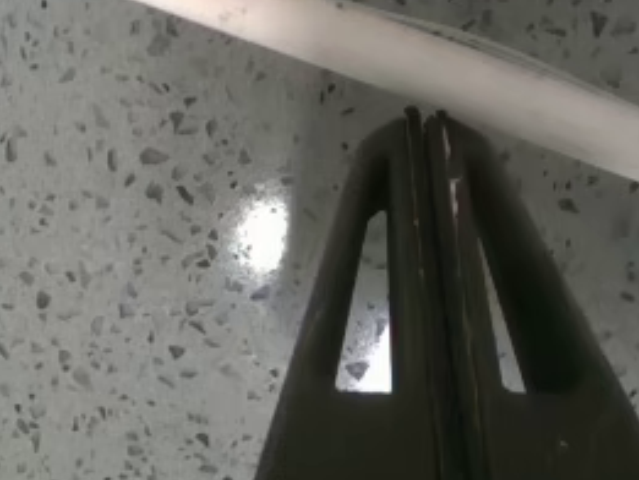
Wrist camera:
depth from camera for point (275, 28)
~11.3 cm

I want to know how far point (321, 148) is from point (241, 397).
~5.4 cm

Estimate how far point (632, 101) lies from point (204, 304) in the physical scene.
~9.0 cm

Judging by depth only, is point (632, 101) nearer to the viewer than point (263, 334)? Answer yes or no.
yes

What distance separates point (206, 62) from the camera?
~14.8 cm

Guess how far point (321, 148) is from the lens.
~14.9 cm

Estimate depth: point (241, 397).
~16.4 cm

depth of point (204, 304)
~16.0 cm

